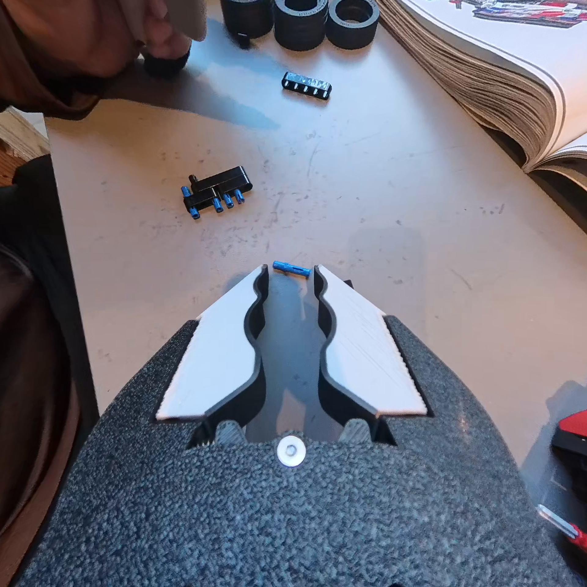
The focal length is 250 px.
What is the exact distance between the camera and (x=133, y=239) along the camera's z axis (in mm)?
165

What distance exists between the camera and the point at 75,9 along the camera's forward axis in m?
0.14

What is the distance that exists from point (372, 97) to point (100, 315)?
0.827ft

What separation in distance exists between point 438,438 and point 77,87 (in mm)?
314

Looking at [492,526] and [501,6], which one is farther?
[501,6]

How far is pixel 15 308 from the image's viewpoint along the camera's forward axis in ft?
0.67

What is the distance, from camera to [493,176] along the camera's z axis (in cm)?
17.7

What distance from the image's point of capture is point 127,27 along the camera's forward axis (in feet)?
0.55

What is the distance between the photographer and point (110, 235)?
166 millimetres

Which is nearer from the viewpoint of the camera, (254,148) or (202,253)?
(202,253)

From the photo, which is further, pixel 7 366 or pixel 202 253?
pixel 7 366

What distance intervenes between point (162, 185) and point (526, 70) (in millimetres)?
246

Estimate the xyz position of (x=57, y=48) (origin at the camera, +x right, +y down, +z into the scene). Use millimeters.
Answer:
(-153, -159, 160)

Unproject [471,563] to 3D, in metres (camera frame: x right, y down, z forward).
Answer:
(0.028, 0.042, 0.038)

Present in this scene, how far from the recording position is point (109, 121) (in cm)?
19.0

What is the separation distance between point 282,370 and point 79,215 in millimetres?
173

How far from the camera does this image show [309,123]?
190 millimetres

